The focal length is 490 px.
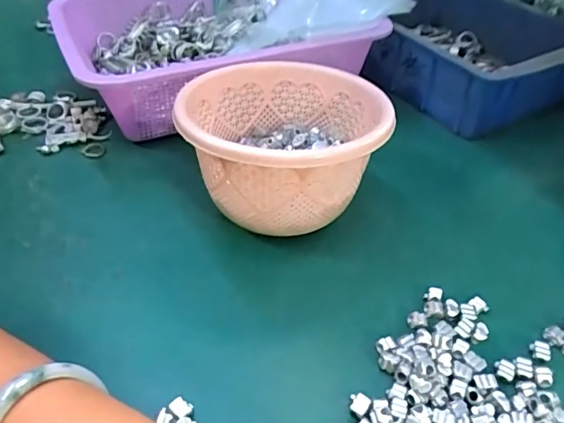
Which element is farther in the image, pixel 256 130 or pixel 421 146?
pixel 421 146

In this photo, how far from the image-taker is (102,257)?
355 mm

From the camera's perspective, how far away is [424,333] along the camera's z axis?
302 millimetres

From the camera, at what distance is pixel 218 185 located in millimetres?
337

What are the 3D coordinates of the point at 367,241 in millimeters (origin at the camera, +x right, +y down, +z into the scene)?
(64, 22, 366)

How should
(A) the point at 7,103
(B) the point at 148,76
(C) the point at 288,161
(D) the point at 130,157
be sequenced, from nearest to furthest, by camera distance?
(C) the point at 288,161, (B) the point at 148,76, (D) the point at 130,157, (A) the point at 7,103

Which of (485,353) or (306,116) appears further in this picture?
(306,116)

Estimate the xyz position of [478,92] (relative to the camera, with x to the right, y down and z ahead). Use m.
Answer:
(0.178, -0.107, 0.445)

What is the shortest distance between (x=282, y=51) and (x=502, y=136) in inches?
9.14

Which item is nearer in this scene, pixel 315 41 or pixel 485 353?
pixel 485 353

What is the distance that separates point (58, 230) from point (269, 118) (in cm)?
18.9

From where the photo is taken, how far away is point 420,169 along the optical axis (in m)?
0.432

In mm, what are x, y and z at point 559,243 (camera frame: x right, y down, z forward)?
(210, 25, 372)

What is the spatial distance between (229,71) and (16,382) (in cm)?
26.5

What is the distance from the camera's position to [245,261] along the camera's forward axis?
1.153ft

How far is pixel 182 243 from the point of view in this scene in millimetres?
364

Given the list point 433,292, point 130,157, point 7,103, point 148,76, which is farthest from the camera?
point 7,103

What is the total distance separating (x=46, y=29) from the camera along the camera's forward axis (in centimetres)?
59.6

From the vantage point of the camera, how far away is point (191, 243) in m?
0.363

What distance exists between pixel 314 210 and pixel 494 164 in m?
0.212

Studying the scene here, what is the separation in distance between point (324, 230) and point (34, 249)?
212 mm

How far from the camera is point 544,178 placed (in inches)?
17.05

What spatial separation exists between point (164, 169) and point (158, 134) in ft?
0.166
